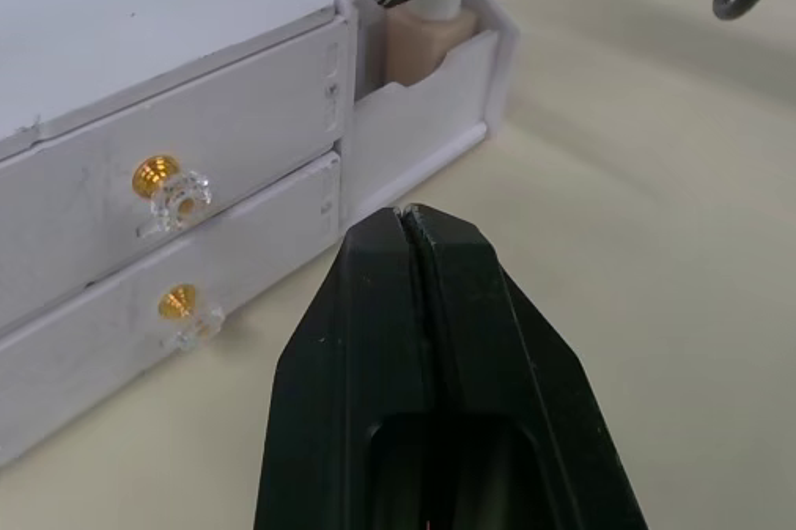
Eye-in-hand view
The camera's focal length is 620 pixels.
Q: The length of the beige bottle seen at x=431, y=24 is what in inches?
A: The length of the beige bottle seen at x=431, y=24 is about 1.8 inches.
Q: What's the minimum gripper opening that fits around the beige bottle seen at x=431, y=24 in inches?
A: The beige bottle seen at x=431, y=24 has a width of 1.3 inches.
